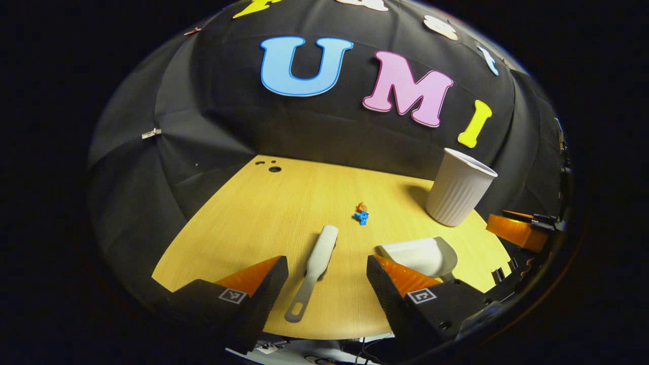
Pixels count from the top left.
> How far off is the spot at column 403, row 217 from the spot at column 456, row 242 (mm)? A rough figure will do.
212
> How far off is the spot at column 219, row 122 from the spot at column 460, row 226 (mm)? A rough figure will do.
1086
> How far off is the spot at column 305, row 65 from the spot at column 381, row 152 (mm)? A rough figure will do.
500
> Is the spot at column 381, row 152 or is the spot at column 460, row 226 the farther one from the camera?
spot at column 381, row 152
